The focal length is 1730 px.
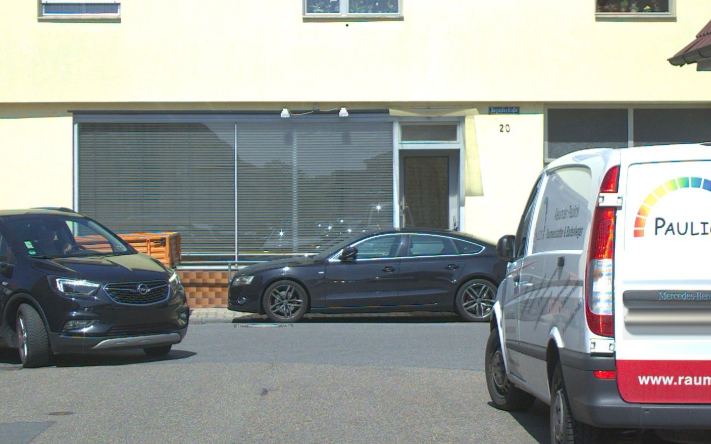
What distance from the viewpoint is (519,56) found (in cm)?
2790

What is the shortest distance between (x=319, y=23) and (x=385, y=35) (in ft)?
3.51

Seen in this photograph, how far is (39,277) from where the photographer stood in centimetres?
1813

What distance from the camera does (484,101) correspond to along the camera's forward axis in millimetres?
27896

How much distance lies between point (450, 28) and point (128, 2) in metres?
5.22

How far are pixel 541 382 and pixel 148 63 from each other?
17263 mm

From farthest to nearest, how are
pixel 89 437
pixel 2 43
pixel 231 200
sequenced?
pixel 231 200
pixel 2 43
pixel 89 437

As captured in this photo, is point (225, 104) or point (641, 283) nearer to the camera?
point (641, 283)

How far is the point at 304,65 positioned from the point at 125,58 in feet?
9.44

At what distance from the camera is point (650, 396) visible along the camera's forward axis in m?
9.07

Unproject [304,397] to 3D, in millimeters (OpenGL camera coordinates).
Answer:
(-418, -1429, -14135)

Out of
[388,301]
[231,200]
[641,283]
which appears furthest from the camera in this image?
[231,200]

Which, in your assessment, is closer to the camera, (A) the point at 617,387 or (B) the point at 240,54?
(A) the point at 617,387

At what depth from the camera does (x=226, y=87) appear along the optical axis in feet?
91.2

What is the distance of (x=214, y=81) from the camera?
1094 inches

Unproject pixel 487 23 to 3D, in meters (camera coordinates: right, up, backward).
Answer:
(2.12, 3.17, -27.88)

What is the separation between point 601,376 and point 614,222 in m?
0.80

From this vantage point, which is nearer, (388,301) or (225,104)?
(388,301)

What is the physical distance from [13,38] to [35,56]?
1.46ft

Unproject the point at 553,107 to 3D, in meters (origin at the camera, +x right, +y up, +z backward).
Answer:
(3.20, 1.85, -28.04)

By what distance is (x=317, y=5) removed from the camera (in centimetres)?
2787

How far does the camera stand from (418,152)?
93.9 feet

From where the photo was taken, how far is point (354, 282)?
82.3 feet
